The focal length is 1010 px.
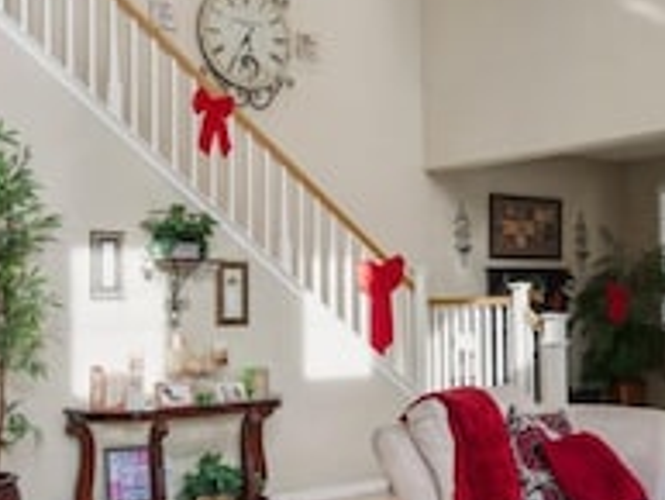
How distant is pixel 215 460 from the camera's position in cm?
603

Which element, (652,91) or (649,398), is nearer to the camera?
(652,91)

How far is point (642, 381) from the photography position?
9.09m

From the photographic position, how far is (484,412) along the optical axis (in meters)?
3.85

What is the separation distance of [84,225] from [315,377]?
1.77 metres

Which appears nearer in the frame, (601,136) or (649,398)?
(601,136)

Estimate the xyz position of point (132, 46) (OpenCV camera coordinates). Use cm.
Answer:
(-125, -130, 677)

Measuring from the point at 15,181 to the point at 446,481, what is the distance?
9.28ft

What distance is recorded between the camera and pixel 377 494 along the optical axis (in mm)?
6771

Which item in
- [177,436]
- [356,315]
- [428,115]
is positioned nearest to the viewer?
[177,436]

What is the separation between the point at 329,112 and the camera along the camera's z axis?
8.13m

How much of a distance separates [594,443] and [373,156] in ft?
15.4

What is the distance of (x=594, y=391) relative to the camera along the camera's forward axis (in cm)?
896

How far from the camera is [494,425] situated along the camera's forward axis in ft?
12.6

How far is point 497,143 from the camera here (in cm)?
789

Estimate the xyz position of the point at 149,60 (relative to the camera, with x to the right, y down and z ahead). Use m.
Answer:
(-1.16, -1.24, 6.90)

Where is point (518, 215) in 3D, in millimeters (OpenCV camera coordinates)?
(1707, -306, 9029)

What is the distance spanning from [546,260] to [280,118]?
2901 millimetres

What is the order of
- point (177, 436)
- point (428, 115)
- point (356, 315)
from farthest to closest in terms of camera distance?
1. point (428, 115)
2. point (356, 315)
3. point (177, 436)

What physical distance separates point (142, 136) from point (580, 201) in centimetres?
454

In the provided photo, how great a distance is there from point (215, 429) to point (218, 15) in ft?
10.4

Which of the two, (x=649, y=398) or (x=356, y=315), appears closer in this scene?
(x=356, y=315)

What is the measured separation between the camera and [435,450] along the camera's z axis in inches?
150
